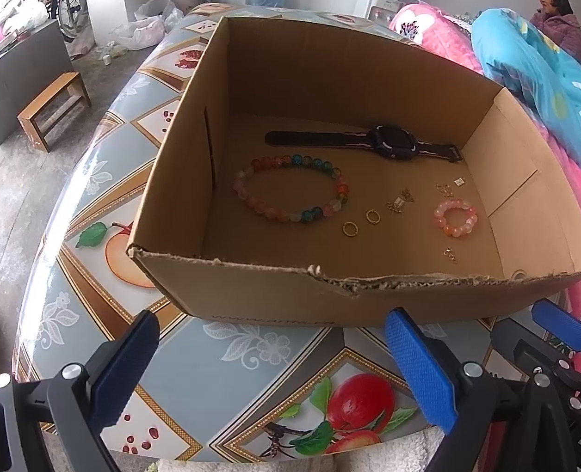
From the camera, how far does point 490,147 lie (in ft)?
0.844

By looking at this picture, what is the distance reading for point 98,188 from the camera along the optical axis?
21.5 cm

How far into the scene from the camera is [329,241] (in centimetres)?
22.4

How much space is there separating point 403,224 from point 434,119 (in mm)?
144

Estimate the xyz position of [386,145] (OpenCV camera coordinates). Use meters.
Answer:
(0.100, -0.092, 0.270)

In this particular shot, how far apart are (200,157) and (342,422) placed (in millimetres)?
201

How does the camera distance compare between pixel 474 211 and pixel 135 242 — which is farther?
pixel 474 211

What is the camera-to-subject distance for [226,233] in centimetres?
21.4

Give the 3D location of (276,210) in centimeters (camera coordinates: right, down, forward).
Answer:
(-1.1, -2.0, 22.2)

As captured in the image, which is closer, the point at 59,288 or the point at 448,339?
the point at 59,288

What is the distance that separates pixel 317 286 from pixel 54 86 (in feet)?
4.248

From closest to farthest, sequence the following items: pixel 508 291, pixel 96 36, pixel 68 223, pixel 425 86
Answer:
pixel 508 291 < pixel 68 223 < pixel 425 86 < pixel 96 36

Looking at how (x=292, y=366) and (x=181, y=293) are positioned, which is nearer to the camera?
(x=181, y=293)

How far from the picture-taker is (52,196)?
707 mm

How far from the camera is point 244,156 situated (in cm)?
25.2

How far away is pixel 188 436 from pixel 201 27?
0.579m

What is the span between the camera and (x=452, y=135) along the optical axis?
0.964 feet

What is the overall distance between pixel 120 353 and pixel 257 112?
26.8 cm

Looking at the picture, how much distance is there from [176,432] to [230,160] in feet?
0.743

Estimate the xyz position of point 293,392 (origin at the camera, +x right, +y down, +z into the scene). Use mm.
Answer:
(4, 104, 169)

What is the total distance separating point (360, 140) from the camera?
0.278 m

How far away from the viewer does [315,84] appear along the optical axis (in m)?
0.250

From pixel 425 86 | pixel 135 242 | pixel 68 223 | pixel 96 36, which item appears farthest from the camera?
pixel 96 36
